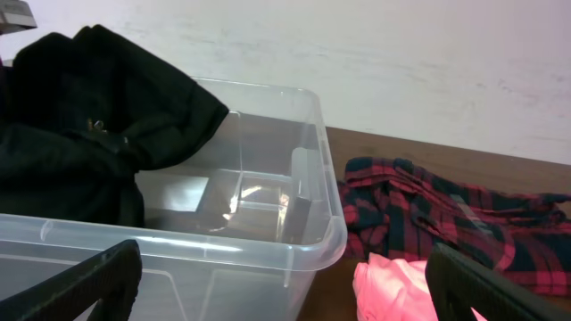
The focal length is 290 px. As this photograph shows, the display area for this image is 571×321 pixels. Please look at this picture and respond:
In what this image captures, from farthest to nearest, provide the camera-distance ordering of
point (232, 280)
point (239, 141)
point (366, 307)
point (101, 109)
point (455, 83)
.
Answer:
1. point (455, 83)
2. point (239, 141)
3. point (101, 109)
4. point (366, 307)
5. point (232, 280)

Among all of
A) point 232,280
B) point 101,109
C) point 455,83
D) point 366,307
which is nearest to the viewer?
point 232,280

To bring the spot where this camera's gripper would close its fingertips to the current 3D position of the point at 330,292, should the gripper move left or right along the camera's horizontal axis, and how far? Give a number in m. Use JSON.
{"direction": "right", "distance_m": 0.046}

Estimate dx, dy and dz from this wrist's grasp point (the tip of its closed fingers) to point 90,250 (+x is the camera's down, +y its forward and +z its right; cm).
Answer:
(1.2, 5.4, -9.9)

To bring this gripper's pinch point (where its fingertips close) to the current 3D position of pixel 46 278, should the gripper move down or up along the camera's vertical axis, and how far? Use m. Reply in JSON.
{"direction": "down", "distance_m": 0.037}

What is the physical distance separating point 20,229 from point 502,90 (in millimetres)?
708

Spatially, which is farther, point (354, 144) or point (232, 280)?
point (354, 144)

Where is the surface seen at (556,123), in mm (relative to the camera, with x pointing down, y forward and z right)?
(-71, 569, 542)

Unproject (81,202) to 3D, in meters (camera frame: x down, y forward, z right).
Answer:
(0.038, 0.247, -0.174)

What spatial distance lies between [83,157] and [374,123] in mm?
520

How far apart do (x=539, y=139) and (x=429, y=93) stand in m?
0.253

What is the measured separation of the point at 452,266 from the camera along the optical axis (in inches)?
3.22

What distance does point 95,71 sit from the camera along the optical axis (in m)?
0.307

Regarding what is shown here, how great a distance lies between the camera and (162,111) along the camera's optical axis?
1.087 ft

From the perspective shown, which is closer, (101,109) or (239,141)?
(101,109)

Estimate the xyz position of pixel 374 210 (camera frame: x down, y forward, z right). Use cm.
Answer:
(5.8, 32.7, 10.3)

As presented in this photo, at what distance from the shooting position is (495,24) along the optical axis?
1.648 feet

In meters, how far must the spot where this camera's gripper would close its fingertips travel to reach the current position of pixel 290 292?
0.082

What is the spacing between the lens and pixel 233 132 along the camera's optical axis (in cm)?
38.4

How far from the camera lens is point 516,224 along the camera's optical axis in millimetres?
343

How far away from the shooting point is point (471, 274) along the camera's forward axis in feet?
0.243

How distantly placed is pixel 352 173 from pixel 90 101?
1.064 ft

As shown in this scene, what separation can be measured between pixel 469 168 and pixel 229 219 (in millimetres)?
459

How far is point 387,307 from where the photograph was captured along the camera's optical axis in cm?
23.9

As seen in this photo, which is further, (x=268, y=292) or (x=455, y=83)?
(x=455, y=83)

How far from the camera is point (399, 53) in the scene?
541 millimetres

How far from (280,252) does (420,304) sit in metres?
0.167
